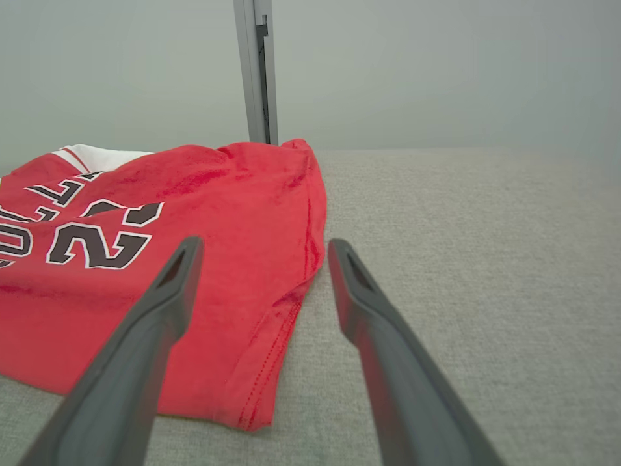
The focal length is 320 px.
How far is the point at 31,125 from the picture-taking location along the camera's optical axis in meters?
0.684

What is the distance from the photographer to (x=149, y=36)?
57.8cm

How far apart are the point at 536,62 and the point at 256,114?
1.728ft

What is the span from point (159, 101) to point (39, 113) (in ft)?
1.020

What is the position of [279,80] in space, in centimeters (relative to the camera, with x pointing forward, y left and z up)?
(62.8, 6.0, 30.4)

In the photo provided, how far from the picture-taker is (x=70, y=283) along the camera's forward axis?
0.611ft

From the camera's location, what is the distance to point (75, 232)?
23.3cm

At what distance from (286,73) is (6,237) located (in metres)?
0.545

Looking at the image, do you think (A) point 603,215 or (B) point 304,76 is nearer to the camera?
(A) point 603,215

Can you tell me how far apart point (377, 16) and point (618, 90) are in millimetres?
469

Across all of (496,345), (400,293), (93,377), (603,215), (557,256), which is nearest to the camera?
(93,377)

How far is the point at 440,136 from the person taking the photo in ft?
2.261

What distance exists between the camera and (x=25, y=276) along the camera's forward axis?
18.8 centimetres

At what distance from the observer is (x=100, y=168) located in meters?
0.303

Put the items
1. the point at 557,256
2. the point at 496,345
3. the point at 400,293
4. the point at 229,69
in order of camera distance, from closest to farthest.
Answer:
1. the point at 496,345
2. the point at 400,293
3. the point at 557,256
4. the point at 229,69

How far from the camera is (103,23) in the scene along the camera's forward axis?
1.848 feet

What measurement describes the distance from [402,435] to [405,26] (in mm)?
667

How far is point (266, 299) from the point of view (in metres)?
0.191

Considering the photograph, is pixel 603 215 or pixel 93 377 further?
pixel 603 215

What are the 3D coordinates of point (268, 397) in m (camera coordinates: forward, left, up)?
(0.144, 0.019, -0.075)

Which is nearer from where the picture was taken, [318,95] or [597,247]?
[597,247]

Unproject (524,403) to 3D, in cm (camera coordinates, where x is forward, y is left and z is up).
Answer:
(15.8, -9.9, -8.0)

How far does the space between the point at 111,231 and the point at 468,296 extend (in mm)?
257
